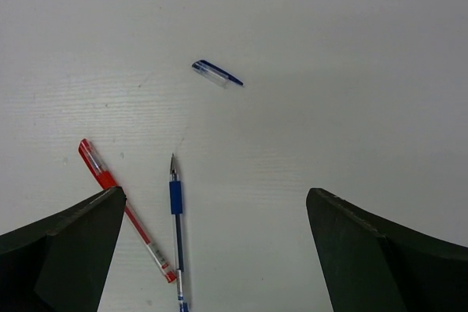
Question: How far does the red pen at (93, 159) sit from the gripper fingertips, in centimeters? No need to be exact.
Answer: Approximately 17 cm.

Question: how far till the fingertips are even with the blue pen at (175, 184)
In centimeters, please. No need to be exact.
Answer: Approximately 7 cm.

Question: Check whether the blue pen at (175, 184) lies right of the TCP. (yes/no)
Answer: No.

